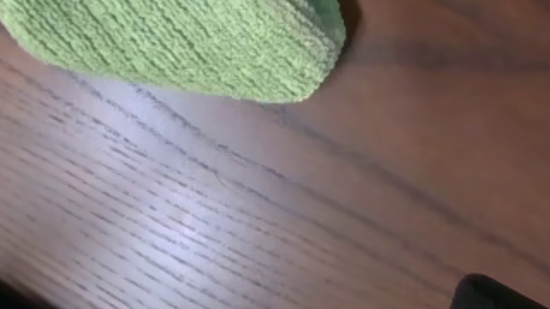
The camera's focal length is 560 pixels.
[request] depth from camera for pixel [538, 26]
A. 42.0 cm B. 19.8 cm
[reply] B
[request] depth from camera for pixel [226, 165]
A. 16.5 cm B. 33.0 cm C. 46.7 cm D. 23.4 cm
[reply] D
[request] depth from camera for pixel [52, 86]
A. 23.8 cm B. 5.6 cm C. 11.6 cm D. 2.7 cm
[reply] A
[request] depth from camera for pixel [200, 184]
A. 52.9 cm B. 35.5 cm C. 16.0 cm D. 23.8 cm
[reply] D
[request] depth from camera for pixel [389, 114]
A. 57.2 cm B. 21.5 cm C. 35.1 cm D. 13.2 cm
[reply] B
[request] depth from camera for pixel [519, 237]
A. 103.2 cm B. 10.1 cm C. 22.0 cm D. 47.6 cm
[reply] C
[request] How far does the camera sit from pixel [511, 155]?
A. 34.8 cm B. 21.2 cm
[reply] B
